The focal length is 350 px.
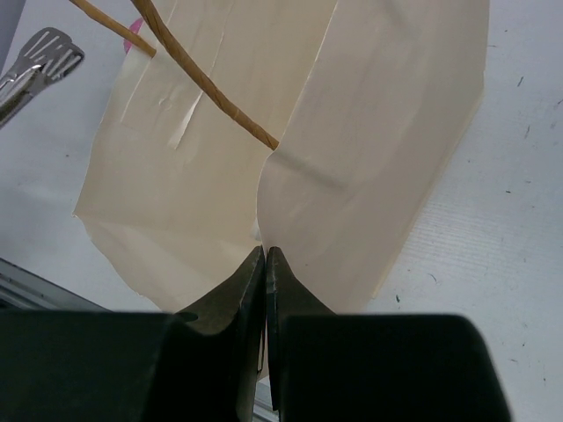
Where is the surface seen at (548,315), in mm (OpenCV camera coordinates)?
(269, 100, 343)

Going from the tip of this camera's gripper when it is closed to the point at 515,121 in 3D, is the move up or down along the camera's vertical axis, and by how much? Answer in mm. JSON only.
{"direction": "up", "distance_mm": 121}

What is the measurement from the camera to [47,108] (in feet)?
2.054

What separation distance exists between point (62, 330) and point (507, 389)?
0.433m

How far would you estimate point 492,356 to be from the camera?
1.159ft

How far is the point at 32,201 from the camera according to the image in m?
0.604

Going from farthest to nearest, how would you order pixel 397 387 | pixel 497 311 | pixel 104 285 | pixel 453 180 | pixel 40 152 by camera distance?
pixel 40 152, pixel 104 285, pixel 453 180, pixel 497 311, pixel 397 387

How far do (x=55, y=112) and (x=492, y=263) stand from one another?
72.2 cm

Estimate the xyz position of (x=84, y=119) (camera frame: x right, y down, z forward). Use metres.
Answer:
(-0.340, -0.168, 0.590)

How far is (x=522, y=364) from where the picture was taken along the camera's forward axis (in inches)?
13.54

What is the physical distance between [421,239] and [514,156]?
0.438ft

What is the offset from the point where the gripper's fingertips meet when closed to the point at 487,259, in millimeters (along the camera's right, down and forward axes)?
(228, 30, 218)

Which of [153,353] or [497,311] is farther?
[497,311]

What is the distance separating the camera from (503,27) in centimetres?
39.3

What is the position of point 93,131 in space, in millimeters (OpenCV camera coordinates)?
(-319, -144, 579)

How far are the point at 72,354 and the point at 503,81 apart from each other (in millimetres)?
475

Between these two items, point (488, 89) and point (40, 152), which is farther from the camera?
point (40, 152)

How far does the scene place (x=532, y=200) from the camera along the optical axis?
1.186ft

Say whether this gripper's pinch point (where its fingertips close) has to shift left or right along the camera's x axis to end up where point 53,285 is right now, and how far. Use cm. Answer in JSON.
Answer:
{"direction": "left", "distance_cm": 37.0}

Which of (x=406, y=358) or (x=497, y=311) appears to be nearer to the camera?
(x=406, y=358)

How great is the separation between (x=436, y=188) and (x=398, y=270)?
10.3 cm

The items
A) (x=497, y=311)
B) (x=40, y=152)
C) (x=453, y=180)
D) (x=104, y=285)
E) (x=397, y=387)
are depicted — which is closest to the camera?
(x=397, y=387)

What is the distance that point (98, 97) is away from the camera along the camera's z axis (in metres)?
0.586

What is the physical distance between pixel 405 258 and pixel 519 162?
16.1 centimetres

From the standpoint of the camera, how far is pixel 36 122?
24.82 inches

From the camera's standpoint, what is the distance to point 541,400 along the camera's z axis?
1.100 feet

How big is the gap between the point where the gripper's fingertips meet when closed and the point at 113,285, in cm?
45.8
